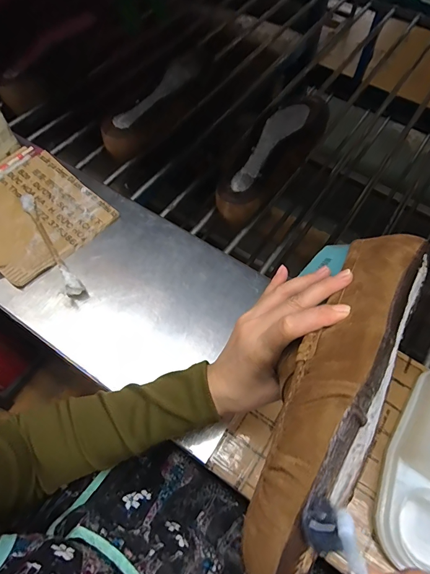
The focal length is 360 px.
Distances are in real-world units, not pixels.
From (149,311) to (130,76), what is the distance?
0.594 meters

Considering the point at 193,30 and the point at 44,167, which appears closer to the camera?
the point at 44,167

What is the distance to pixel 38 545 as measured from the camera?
0.225 m

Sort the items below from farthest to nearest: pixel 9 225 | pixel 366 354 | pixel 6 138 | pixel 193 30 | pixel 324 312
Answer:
pixel 193 30, pixel 6 138, pixel 9 225, pixel 324 312, pixel 366 354

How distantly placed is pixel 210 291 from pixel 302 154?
0.999 feet

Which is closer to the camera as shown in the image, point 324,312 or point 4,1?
point 324,312

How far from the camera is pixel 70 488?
0.382m

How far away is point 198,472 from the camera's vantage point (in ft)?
1.360

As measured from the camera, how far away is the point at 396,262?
0.937 feet

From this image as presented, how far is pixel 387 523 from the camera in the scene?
0.334 metres

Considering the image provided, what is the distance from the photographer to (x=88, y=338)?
0.453 m

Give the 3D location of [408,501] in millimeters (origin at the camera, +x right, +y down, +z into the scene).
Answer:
(179, 199, 338)

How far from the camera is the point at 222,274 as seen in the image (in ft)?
1.654

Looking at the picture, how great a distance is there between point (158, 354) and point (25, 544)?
0.772 ft

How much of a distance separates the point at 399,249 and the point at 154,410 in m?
0.246

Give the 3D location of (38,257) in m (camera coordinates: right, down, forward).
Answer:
(-0.241, -0.040, 0.500)

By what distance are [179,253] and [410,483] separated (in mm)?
371

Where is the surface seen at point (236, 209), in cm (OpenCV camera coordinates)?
(3.4, -12.0, 56.1)

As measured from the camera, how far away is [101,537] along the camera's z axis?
31.6 cm

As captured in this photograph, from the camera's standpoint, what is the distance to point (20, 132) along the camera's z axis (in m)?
0.713

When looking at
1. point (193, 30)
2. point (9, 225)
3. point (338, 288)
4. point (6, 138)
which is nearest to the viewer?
point (338, 288)

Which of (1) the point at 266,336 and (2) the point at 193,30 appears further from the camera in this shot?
(2) the point at 193,30

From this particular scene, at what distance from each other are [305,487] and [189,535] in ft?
0.798
